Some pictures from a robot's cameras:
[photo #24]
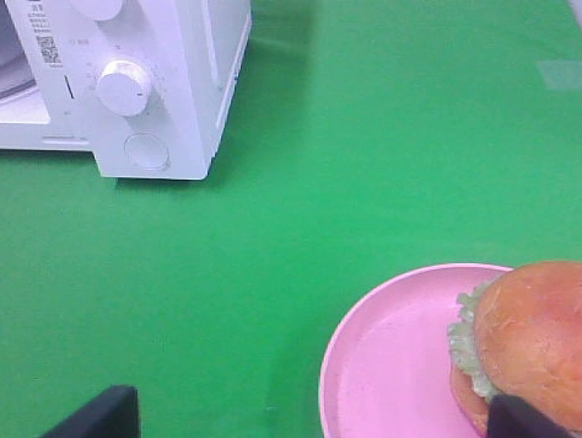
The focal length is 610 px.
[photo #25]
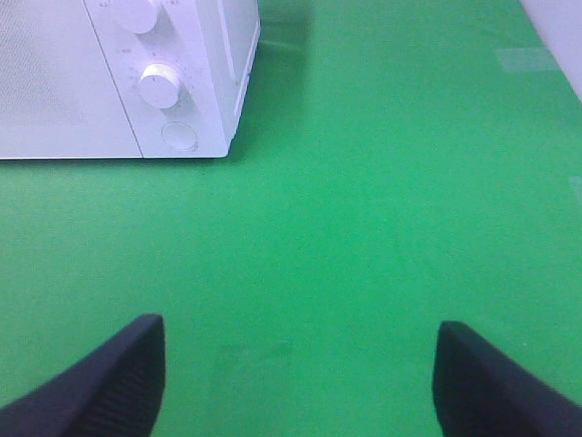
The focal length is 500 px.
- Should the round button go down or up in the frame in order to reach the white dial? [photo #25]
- down
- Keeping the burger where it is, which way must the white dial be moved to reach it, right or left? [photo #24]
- right
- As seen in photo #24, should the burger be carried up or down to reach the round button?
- up
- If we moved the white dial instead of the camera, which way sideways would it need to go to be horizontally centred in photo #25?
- right
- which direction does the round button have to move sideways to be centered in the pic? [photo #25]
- right
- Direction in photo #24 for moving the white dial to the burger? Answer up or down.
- down
